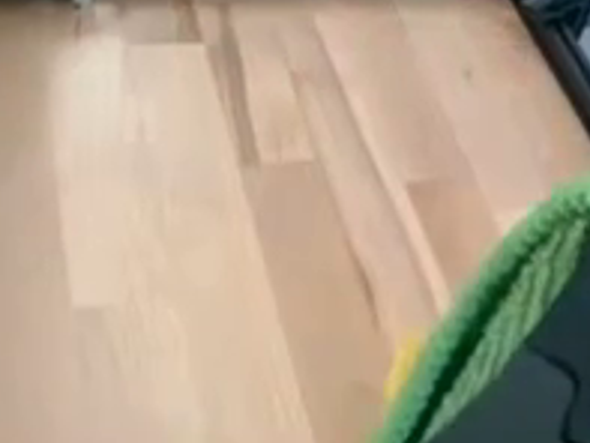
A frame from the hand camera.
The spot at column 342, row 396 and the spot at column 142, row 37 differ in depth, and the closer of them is the spot at column 342, row 396.
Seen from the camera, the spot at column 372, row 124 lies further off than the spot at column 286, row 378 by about 12 centimetres.
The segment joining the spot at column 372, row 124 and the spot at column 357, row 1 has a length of 12 centimetres.
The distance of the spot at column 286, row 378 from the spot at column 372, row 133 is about 18 centimetres.
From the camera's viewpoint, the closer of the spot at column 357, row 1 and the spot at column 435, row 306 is the spot at column 435, row 306.
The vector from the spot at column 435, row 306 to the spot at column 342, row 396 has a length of 8 centimetres.
